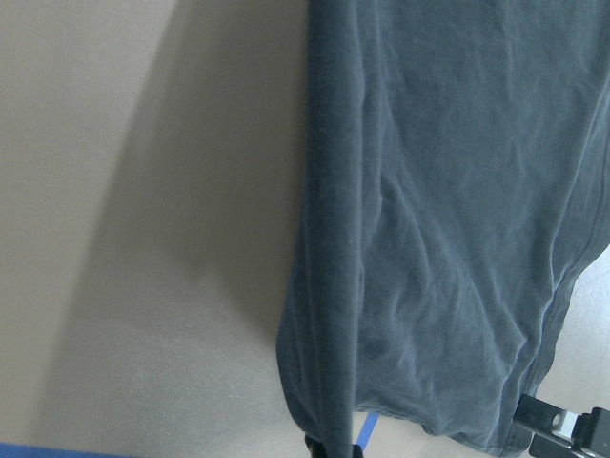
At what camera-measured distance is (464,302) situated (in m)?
0.29

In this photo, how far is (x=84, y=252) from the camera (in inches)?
6.69

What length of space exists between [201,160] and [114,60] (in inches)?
1.93

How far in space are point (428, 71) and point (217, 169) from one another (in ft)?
0.45

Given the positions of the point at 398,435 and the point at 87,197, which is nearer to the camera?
the point at 87,197

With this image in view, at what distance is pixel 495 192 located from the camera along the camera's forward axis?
0.30 meters

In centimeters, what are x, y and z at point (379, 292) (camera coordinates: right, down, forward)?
(4.2, 3.5, 25.2)

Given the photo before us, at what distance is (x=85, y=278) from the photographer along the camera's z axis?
172 millimetres

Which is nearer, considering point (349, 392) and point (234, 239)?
point (349, 392)

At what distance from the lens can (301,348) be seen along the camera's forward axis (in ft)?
0.57

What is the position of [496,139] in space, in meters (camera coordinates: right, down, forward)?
(0.126, -0.061, 0.292)

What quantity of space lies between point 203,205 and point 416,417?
8.20 inches

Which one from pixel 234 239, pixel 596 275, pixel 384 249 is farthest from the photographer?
pixel 596 275

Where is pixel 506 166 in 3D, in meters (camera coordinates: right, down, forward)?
(0.137, -0.045, 0.303)

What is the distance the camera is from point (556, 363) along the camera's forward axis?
0.40 meters

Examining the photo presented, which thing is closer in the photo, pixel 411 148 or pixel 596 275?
pixel 411 148

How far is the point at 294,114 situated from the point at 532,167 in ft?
0.66

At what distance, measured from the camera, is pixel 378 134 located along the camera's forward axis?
23.2 cm

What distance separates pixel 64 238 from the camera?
16.6cm

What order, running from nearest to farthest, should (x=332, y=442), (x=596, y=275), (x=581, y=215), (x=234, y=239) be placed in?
(x=332, y=442)
(x=234, y=239)
(x=581, y=215)
(x=596, y=275)

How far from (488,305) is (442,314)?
5.4cm

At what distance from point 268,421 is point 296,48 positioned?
18.6 centimetres

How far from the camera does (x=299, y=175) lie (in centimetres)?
21.6
